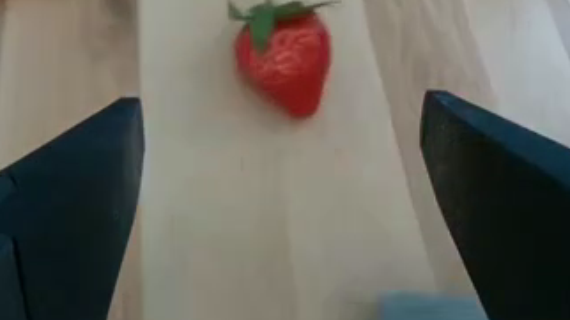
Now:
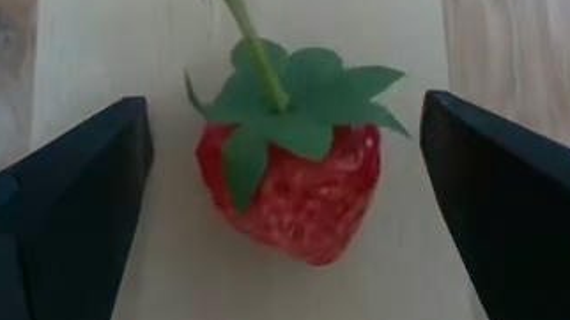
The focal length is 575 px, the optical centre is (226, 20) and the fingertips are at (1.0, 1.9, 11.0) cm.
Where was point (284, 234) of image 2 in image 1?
[284, 66]
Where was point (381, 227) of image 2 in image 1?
[340, 104]
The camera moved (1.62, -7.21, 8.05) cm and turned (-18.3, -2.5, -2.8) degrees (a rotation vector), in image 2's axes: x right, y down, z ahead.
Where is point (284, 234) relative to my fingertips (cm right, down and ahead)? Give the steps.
Same point in image 1: (284, 66)
Lens distortion: small
With the camera's turn undone = (284, 66) rotated by (18.3, 2.5, 2.8) degrees = (314, -117)
Parallax in y = -117 − 234 = -351 px
Pixels from centre = -117 − 20 = -137 px
Depth = (focal length × move down − pixels from centre × move ahead) / parallax = (575 × (-7.21) − (-137) × 8.05) / (-351) = (-4145.75 − (-1102.85)) / (-351) = -3042.9 / (-351) = 8.7 cm
Right of the camera = (x − centre x) × depth / focal length = (284 − 226) × 8.7 / 575 = 0.9 cm
Down from the camera = (y − centre y) × depth / focal length = (234 − 20) × 8.7 / 575 = 3.2 cm
From the fingertips = (right, down, depth) − fingertips = (0.9, 3.2, 8.7) − (1.0, 1.9, 11.0) = (-0.1, 1.3, -2.3) cm
Between the fingers? maybe
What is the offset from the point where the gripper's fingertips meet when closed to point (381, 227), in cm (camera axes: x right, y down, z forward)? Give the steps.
Same point in image 1: (340, 104)
Lens distortion: small
With the camera's turn undone = (340, 104) rotated by (18.3, 2.5, 2.8) degrees = (367, -75)
Parallax in y = -75 − 227 = -302 px
Pixels from centre = -75 − 20 = -95 px
Depth = (focal length × move down − pixels from centre × move ahead) / parallax = (575 × (-7.21) − (-95) × 8.05) / (-302) = (-4145.75 − (-764.75)) / (-302) = -3381 / (-302) = 11.2 cm
Right of the camera = (x − centre x) × depth / focal length = (381 − 226) × 11.2 / 575 = 3.0 cm
Down from the camera = (y − centre y) × depth / focal length = (227 − 20) × 11.2 / 575 = 4.0 cm
From the fingertips = (right, down, depth) − fingertips = (3.0, 4.0, 11.2) − (1.0, 1.9, 11.0) = (2.0, 2.1, 0.2) cm
Between the fingers? no
